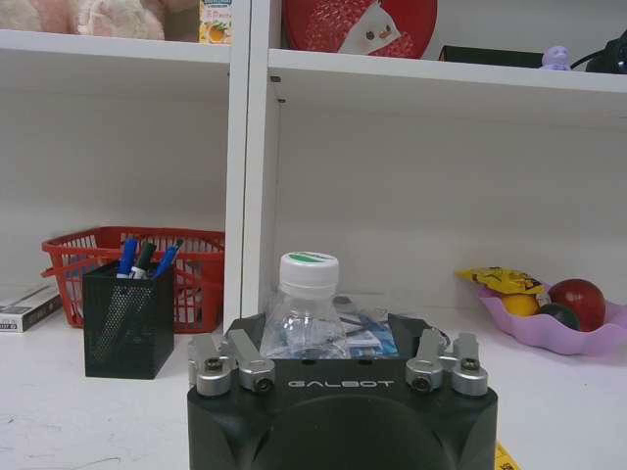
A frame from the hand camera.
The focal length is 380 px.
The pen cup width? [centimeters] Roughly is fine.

~9 cm.

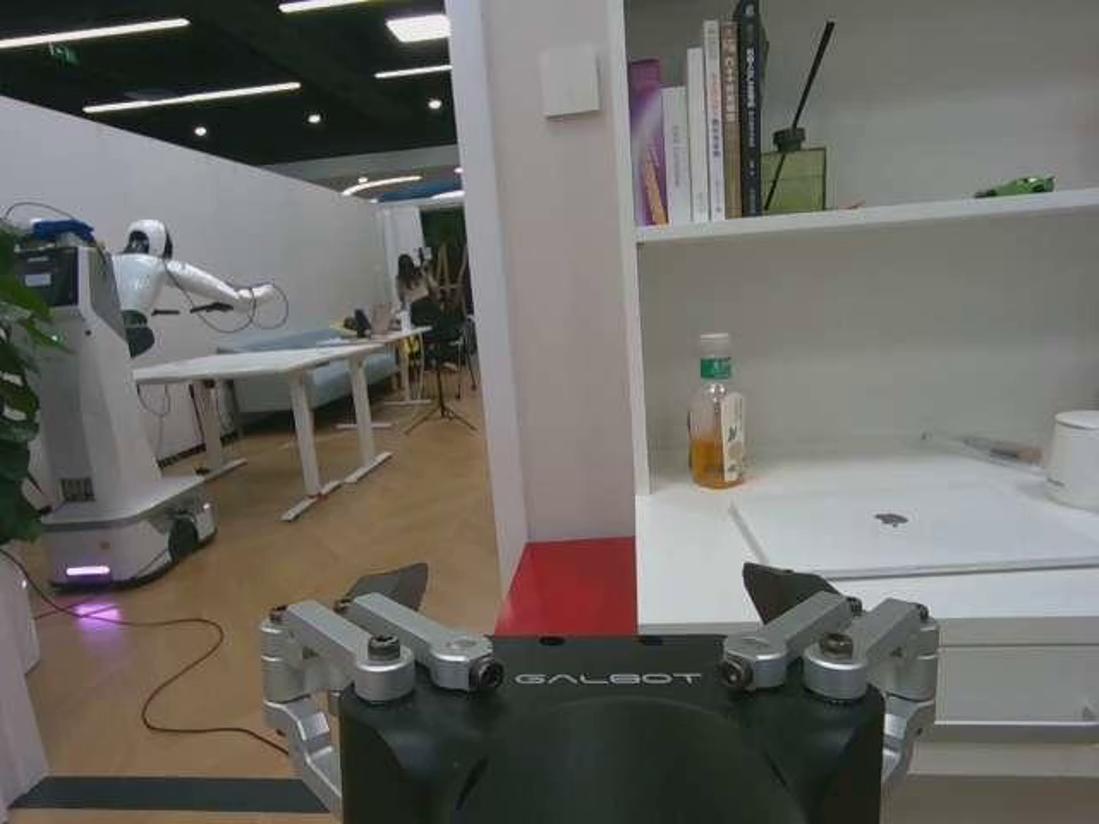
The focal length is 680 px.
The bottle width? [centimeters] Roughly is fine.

~7 cm.

